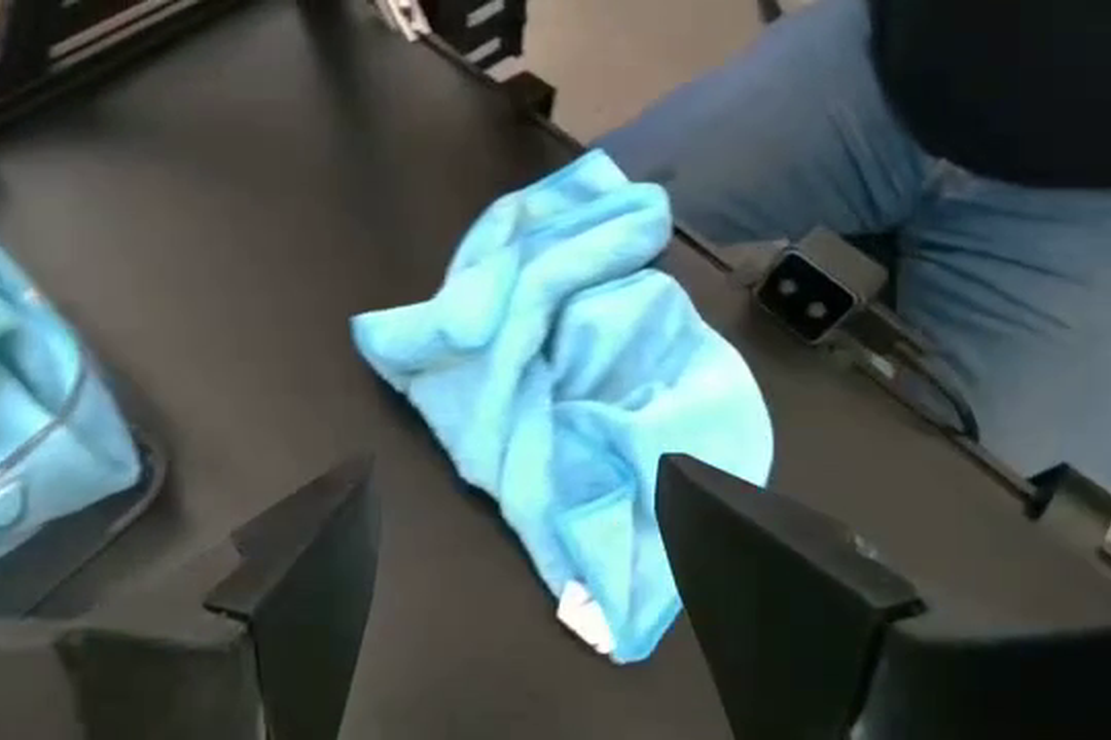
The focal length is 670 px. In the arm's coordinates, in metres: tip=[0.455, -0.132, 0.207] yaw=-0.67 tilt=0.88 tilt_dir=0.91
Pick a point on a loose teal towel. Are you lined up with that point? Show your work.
Loose teal towel: at (575, 391)
Spot straight below the gripper: (497, 660)
Offset right in the image ≈ 0.038 m
Offset up in the image ≈ 0.112 m
Image right, in the arm's axes = (cos(yaw), sin(yaw)) = (cos(-0.67), sin(-0.67)) = (0.784, -0.621)
Image up, in the arm's axes = (-sin(yaw), cos(yaw)) = (0.621, 0.784)
Move = offset right × image right + offset up × image up = 0.038 × (0.784, -0.621) + 0.112 × (0.621, 0.784) = (0.099, 0.064) m
Target = tip + move = (0.455, -0.132) + (0.099, 0.064) = (0.554, -0.068) m
Length of the move = √(0.099² + 0.064²) = 0.118 m
Lined up (within 0.02 m)? 0.118 ≥ 0.02, so no
